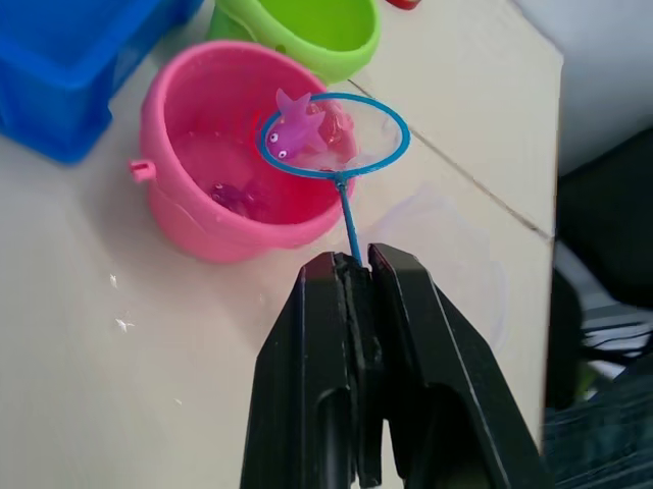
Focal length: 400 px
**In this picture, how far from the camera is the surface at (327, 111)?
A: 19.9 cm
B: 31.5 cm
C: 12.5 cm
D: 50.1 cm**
A

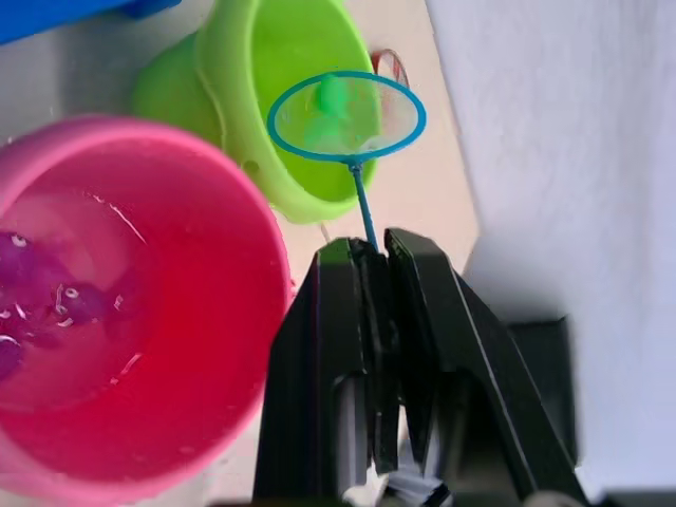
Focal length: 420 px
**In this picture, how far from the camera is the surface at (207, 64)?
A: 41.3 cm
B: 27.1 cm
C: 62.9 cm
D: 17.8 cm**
D

